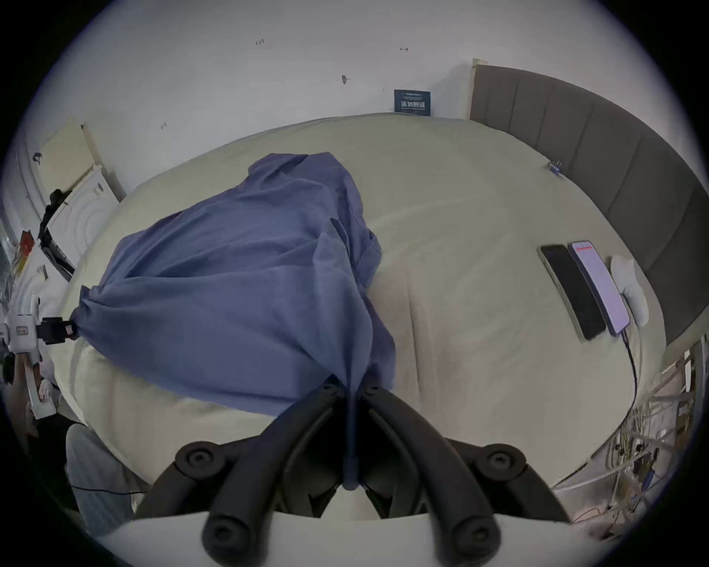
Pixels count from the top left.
Relative to the camera, the spot at 232,363 sits at a depth of 162 mm.
The spot at 379,99 is at a depth of 712 mm.
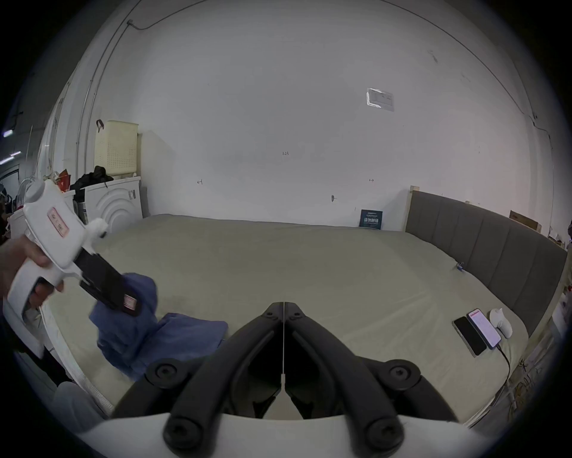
Relative to the camera, the spot at 271,191 sits at a depth of 1137 mm.
The spot at 351,205 is at a depth of 1131 mm.
